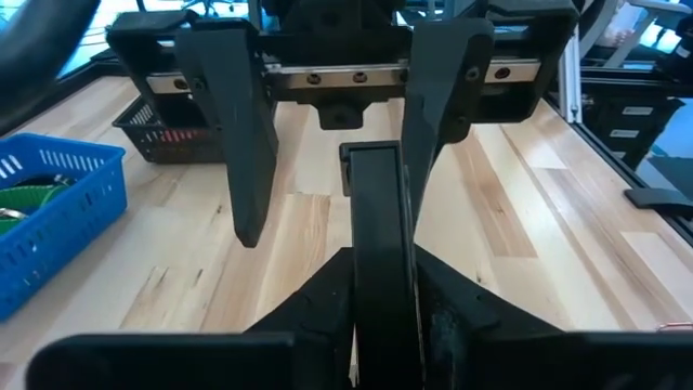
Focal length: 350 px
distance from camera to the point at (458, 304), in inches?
Somewhere near 2.6 in.

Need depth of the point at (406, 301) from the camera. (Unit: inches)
Maybe 3.2 in.

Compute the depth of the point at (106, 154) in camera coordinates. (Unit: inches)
It's roughly 11.6 in from the lens.

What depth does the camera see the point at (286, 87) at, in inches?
Maybe 6.1 in.

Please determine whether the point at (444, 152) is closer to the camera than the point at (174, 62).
No.

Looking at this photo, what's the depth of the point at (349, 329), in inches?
That's 3.0 in.

